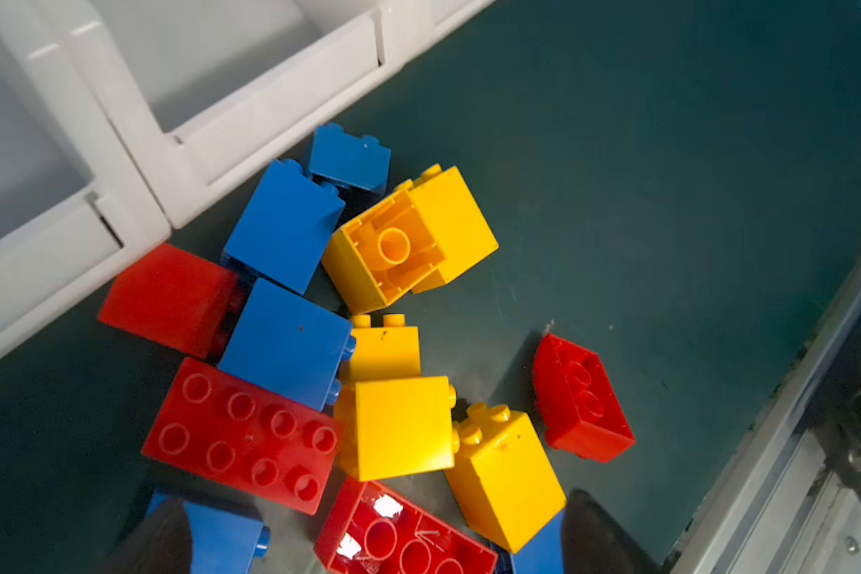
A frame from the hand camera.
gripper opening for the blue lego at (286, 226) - 3.1 centimeters
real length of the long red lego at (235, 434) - 6.0 centimeters
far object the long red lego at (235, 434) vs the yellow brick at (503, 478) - The yellow brick
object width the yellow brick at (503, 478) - 4.1 centimeters
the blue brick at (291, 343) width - 3.8 centimeters
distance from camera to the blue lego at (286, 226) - 17.3 centimeters
